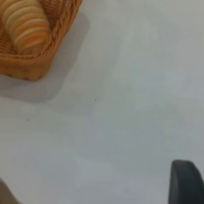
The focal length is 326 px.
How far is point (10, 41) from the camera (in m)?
0.520
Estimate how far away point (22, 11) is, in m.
0.479
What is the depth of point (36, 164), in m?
0.432
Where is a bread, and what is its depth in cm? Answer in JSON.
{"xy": [25, 20], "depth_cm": 46.8}
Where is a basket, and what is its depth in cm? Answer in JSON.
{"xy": [32, 65], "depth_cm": 40.4}
